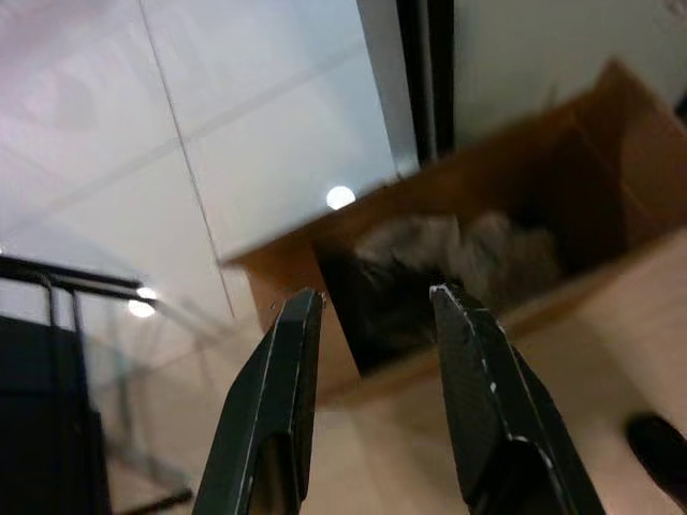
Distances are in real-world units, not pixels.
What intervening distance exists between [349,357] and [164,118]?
2.741ft

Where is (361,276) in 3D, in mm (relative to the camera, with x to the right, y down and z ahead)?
(20, 26, 556)

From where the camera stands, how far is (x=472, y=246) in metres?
0.604

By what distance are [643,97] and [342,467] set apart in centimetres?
65.7

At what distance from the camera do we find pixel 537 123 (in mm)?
462

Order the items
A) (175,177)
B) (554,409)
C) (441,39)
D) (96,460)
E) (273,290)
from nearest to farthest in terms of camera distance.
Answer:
(554,409), (441,39), (273,290), (96,460), (175,177)

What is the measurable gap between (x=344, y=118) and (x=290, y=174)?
0.162 m

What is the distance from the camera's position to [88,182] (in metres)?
1.022

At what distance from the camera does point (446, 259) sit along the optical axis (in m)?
0.597

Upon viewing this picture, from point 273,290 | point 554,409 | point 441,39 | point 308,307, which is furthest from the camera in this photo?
point 273,290

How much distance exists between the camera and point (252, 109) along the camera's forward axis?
0.978 meters

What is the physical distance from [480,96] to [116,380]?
2.676 ft

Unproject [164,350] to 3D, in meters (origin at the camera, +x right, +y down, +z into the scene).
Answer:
(-0.350, 0.184, 0.848)

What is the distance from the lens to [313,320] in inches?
3.68

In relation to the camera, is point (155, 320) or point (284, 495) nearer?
point (284, 495)

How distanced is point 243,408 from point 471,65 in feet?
1.492

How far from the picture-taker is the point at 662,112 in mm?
385

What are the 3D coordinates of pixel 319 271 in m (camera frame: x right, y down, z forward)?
(-0.030, 0.018, 0.501)

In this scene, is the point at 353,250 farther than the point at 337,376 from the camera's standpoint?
Yes

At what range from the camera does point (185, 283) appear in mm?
883

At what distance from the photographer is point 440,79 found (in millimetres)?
441

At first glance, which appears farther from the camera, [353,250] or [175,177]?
[175,177]

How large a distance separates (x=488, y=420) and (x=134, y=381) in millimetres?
908
